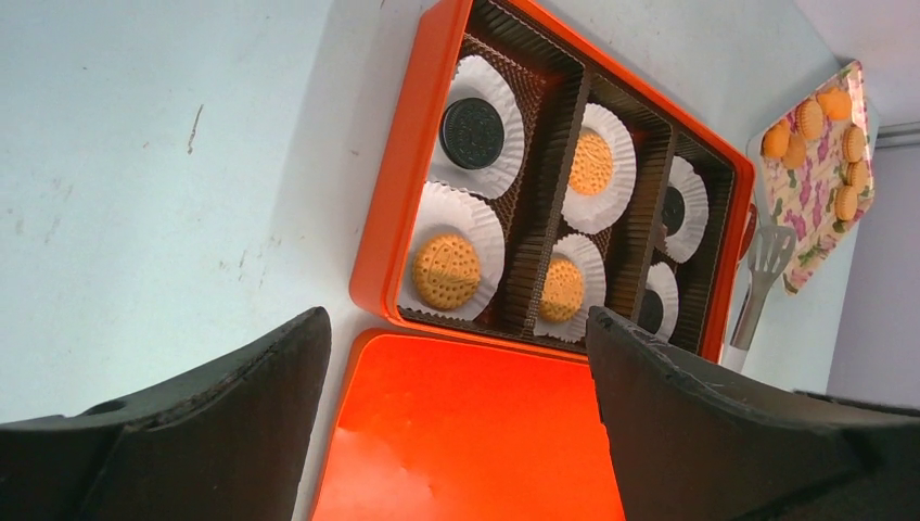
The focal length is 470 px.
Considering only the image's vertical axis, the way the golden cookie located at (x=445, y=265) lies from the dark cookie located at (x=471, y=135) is down.
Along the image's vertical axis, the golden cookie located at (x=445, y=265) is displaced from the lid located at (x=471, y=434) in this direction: up.
